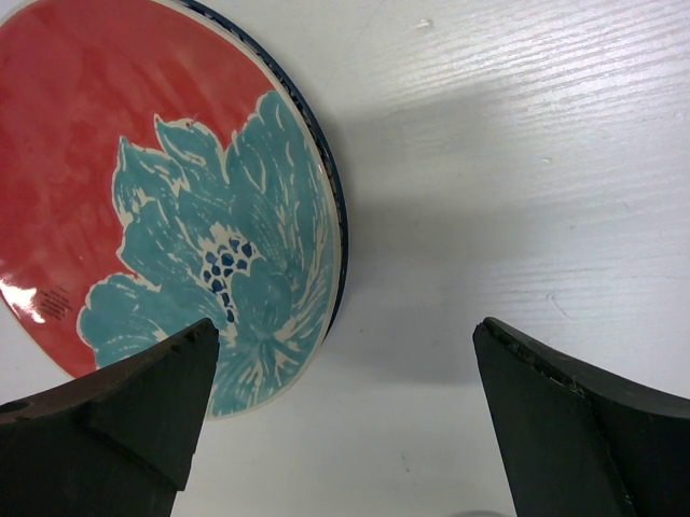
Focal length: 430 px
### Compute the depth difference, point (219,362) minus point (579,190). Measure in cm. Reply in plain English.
by 4.9 cm

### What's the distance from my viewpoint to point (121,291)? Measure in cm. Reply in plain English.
It's roughly 23.5 cm from the lens.

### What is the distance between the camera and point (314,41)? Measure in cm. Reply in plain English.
Somewhere near 18.6 cm.

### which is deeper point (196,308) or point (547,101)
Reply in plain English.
Farther: point (196,308)

